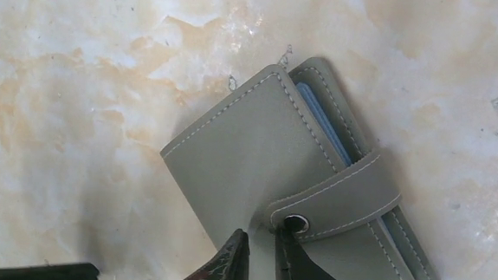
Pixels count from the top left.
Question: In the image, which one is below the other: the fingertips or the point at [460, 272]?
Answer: the point at [460, 272]

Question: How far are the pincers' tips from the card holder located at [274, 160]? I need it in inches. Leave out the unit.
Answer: 1.2

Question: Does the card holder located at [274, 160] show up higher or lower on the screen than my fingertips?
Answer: higher

